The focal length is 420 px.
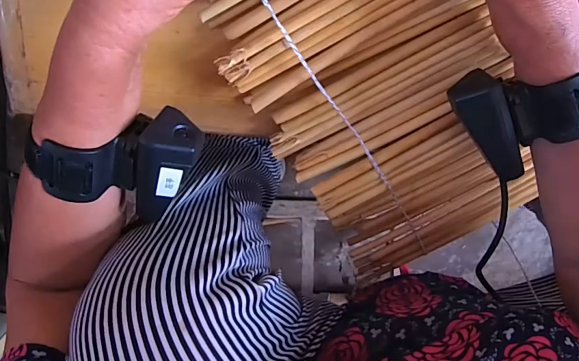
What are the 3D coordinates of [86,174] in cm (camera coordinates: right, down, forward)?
(-10.6, 0.0, 20.2)

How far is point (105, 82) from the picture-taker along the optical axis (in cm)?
17.6

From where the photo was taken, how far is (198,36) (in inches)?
10.60

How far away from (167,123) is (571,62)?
218mm

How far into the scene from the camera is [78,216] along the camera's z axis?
220 mm

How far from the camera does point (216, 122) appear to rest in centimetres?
30.7

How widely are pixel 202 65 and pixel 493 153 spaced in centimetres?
20.4

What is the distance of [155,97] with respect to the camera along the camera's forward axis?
0.29 m

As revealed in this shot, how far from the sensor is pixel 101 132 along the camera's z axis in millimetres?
196

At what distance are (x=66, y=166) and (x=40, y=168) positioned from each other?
0.67 inches

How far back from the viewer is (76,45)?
161 mm

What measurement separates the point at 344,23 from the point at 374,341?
21.4cm

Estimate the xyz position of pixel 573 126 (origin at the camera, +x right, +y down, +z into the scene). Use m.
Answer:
(0.156, -0.024, 0.192)

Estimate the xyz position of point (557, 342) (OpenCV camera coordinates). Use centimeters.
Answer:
(13.9, 9.2, 17.9)

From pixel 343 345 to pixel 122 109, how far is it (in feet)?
0.69

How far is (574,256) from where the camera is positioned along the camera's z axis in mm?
240

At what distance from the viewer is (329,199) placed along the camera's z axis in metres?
0.30
